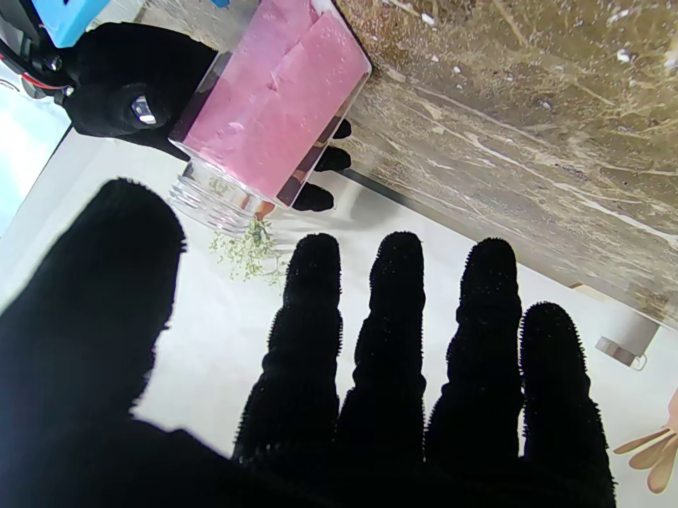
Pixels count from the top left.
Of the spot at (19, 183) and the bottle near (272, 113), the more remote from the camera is the spot at (19, 183).
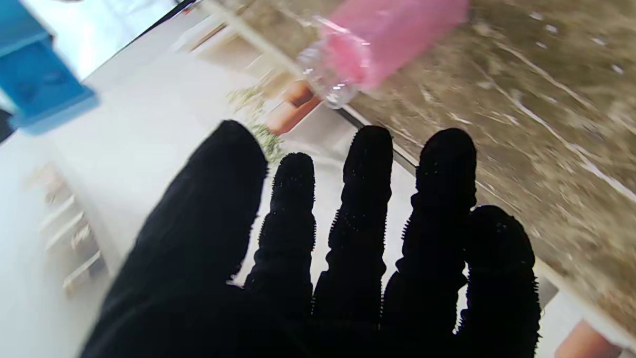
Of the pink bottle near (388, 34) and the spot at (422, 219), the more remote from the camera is the pink bottle near (388, 34).
